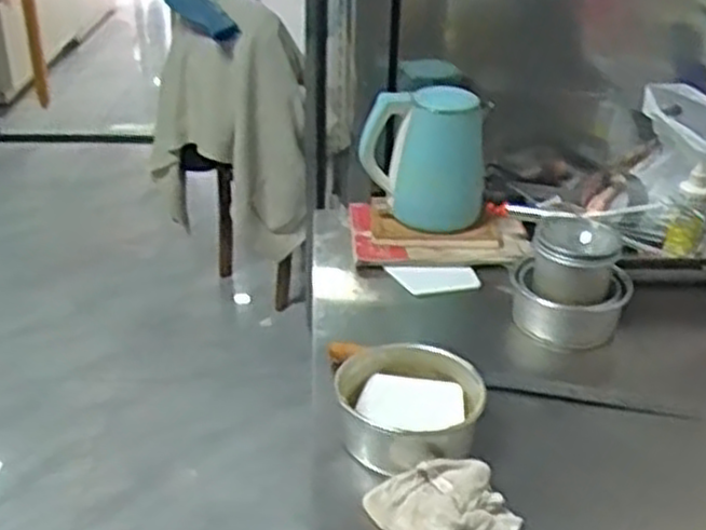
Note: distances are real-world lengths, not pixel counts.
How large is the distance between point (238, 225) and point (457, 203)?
4.129 feet

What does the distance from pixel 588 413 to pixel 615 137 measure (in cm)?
52.2

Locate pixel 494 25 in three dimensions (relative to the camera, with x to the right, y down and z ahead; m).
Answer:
(0.289, -0.486, 1.750)

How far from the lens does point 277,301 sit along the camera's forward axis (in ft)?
8.859

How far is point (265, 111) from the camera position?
2225mm

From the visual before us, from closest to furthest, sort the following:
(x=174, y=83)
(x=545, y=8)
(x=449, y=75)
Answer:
(x=449, y=75) → (x=545, y=8) → (x=174, y=83)

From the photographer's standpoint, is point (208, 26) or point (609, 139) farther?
point (208, 26)

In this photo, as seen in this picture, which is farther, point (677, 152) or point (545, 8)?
point (545, 8)

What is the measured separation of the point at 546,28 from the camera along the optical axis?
182.3 cm

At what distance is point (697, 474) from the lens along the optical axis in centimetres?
125.2

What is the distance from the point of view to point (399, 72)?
1.381 m

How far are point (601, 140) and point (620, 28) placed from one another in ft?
1.449

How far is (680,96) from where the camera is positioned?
51.66 inches

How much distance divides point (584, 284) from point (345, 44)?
0.802 metres

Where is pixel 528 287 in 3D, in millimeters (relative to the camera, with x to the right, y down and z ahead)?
(239, 31, 1165)

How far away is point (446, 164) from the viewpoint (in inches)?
52.39

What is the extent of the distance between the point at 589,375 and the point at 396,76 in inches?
21.90

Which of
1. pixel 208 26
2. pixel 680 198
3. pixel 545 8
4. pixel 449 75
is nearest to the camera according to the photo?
pixel 680 198

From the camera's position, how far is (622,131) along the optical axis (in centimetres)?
150.5

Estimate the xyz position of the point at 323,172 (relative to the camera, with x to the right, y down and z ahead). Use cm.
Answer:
(-6.4, -20.1, 188.2)

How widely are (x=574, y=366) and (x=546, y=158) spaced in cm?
61.9

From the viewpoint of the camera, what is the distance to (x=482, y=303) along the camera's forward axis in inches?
53.92

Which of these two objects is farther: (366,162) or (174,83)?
(174,83)
